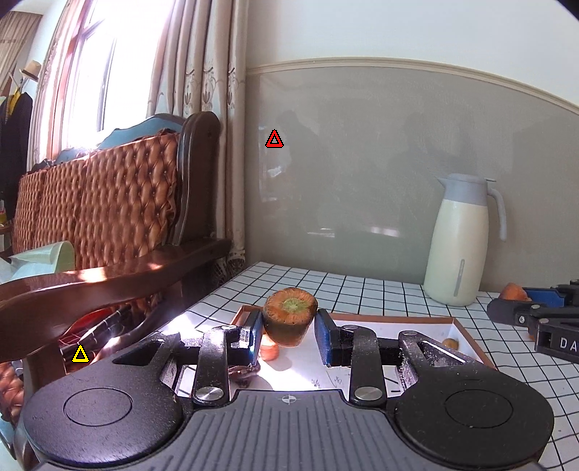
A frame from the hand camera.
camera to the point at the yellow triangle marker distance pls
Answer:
~40.7cm
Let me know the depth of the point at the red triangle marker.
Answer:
~68.5cm
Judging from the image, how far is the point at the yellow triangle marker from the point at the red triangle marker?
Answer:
~70.5cm
